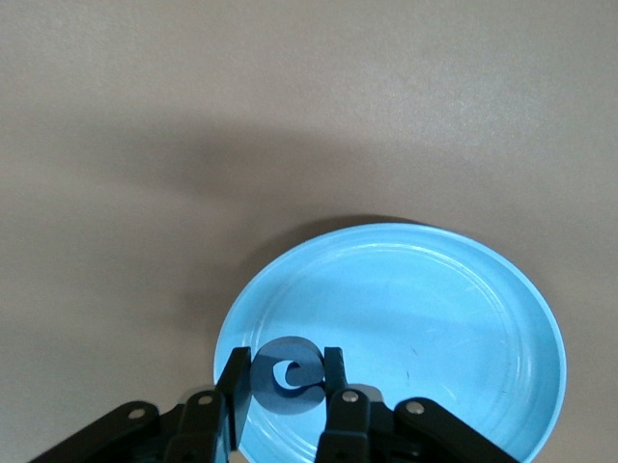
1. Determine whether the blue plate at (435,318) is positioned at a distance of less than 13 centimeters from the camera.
no
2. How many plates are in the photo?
Just one
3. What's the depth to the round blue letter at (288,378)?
approximately 14.8 centimeters
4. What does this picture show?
A black robotic gripper holds a rounded, blue-grey piece with a curved cutout over a light blue plate on a plain beige-grey surface.
